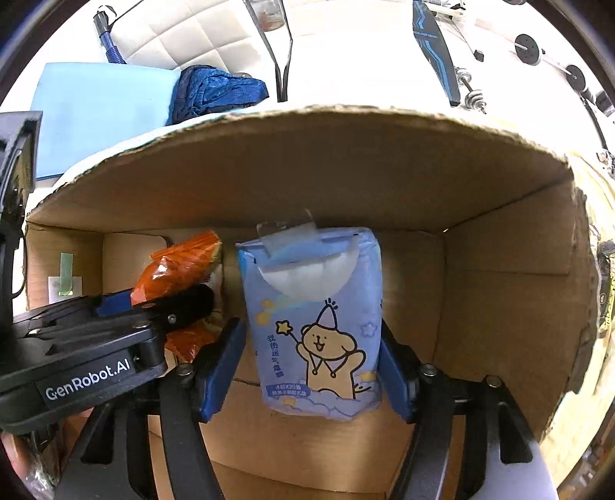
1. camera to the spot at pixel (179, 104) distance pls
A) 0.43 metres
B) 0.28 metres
A
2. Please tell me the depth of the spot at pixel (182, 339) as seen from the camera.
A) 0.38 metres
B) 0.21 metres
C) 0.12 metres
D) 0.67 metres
C
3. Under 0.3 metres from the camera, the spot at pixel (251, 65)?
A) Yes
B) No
B
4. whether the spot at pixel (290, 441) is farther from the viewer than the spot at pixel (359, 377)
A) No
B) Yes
B
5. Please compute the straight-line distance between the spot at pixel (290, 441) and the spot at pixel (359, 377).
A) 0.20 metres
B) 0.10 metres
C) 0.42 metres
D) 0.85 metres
B
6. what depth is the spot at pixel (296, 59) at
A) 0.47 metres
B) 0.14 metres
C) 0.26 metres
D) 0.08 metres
A
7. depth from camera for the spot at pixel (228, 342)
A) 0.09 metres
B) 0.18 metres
A
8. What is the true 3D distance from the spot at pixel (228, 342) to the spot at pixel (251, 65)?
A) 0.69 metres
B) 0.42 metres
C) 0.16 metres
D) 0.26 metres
A
